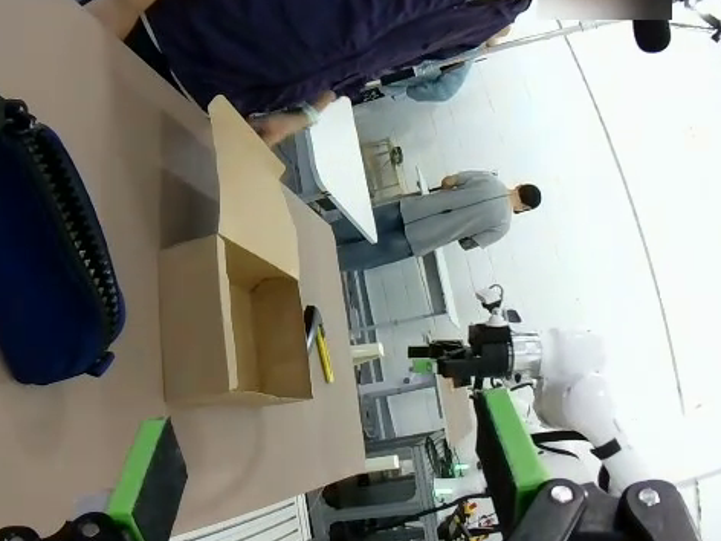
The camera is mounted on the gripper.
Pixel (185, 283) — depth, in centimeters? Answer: Around 61.1 centimeters.
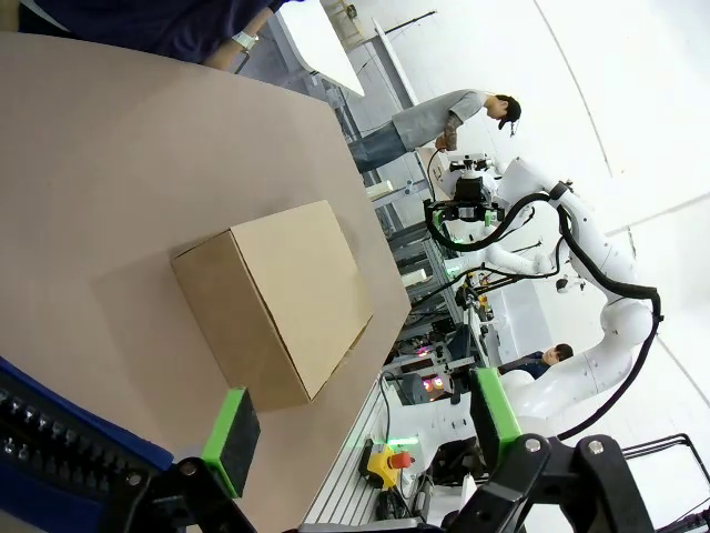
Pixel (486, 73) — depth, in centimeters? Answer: Around 354.7 centimeters.
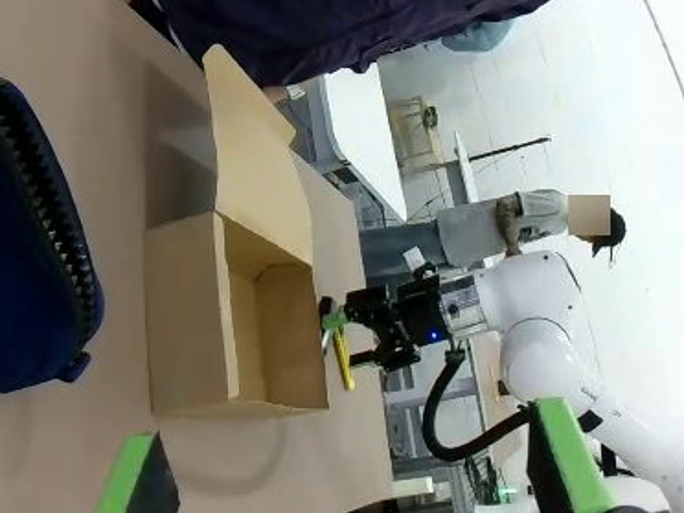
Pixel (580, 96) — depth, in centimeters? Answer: Around 446.9 centimeters.
